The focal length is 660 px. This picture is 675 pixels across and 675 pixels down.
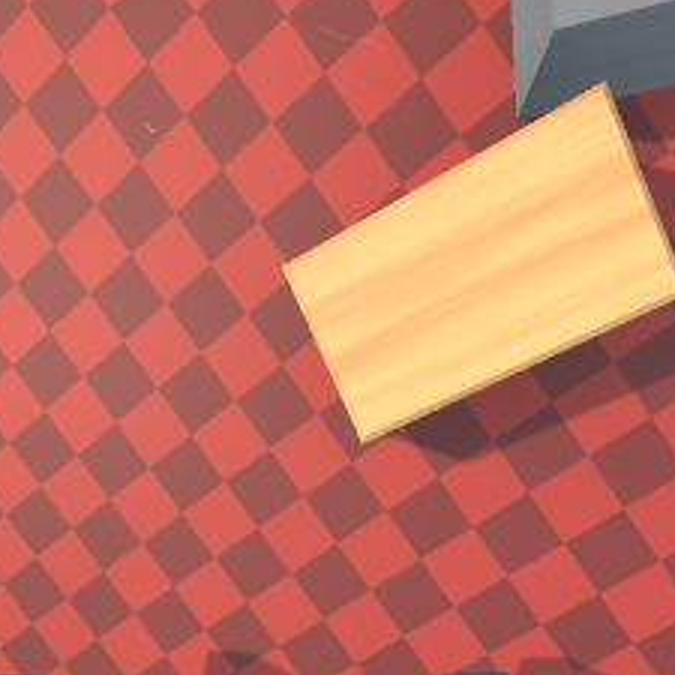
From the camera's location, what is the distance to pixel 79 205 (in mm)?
144

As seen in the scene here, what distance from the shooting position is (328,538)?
13.3 centimetres

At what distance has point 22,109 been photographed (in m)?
0.146

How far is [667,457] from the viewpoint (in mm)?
129

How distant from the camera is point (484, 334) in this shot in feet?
0.345

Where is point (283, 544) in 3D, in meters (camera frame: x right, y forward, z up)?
(-0.011, 0.134, -0.045)

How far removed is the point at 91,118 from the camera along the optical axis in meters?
0.144

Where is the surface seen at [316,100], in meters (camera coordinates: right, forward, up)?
(-0.005, 0.140, 0.039)

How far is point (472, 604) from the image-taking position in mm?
129

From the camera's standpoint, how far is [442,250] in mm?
107

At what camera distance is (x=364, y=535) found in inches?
5.22
